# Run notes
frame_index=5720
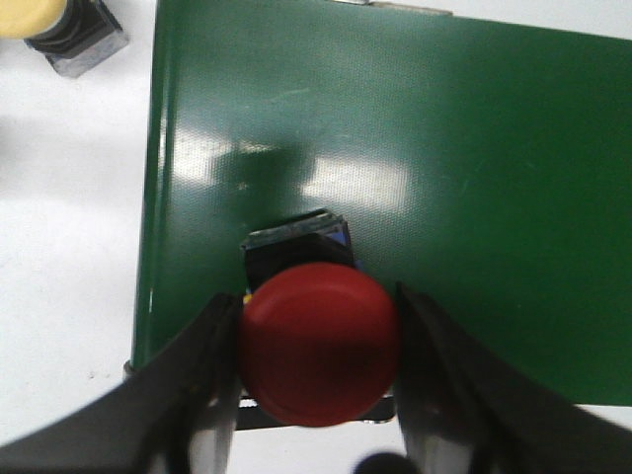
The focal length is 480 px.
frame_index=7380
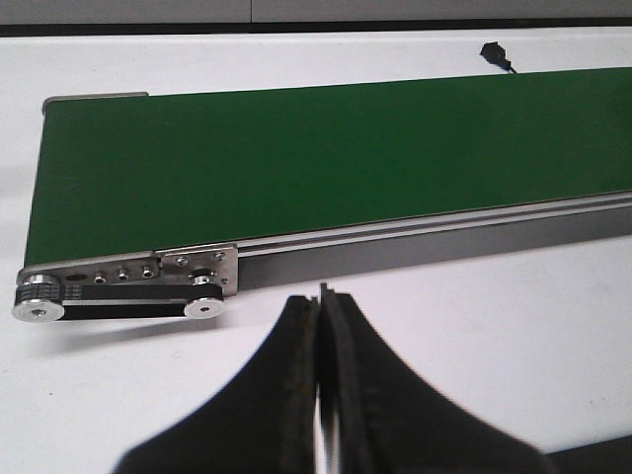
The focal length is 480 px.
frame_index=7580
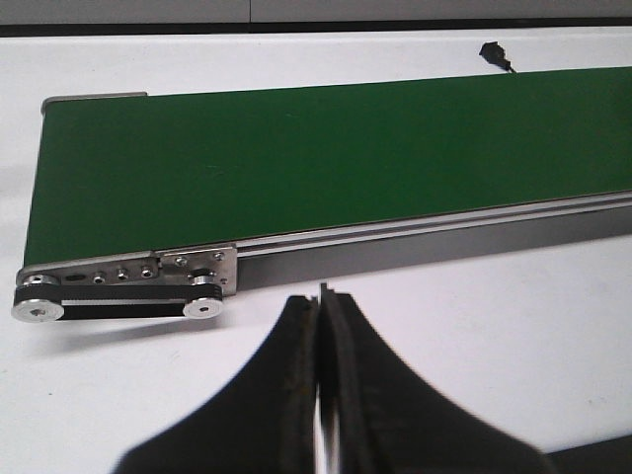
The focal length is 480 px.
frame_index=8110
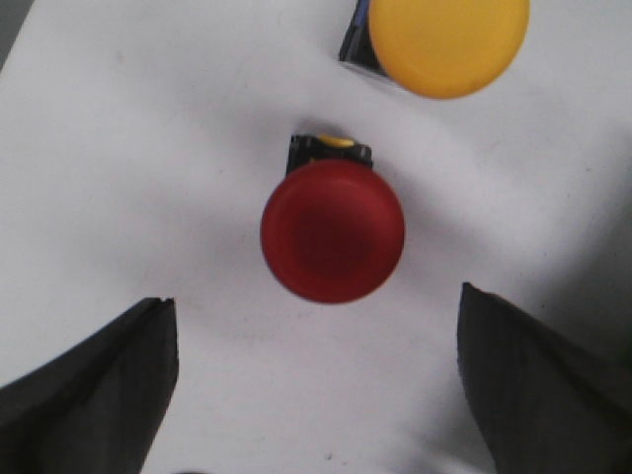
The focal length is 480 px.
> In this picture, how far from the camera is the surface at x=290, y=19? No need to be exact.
Roughly 19 cm from the viewpoint.
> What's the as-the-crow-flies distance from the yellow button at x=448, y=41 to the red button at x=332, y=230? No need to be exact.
The distance is about 5 cm.
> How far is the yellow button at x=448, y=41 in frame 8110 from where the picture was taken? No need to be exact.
Approximately 12 cm.
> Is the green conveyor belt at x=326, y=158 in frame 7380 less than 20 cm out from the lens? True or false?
False.
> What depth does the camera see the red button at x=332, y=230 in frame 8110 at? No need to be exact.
Maybe 13 cm.
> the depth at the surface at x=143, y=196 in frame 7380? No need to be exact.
34 cm or so.
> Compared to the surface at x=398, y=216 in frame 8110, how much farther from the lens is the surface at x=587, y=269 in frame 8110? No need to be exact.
Just about 8 cm.
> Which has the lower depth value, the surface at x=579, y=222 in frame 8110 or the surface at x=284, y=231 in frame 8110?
The surface at x=284, y=231 in frame 8110.
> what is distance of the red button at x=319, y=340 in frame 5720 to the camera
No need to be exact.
About 11 cm from the camera.
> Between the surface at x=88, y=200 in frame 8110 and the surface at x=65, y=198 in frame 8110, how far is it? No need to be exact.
It's about 1 cm.
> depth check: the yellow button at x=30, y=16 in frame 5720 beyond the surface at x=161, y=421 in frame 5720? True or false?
True.
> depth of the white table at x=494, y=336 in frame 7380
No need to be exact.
38 cm from the camera.
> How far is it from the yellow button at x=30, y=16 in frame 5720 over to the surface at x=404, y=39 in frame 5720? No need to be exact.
That's roughly 14 cm.
